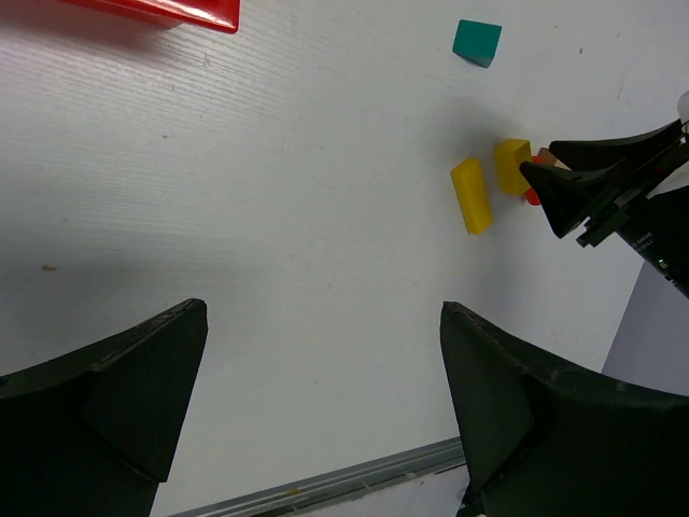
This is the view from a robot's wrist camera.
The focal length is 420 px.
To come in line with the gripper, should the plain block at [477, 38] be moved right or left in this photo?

left

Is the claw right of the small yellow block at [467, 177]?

no

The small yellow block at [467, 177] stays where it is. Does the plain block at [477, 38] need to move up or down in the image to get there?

down

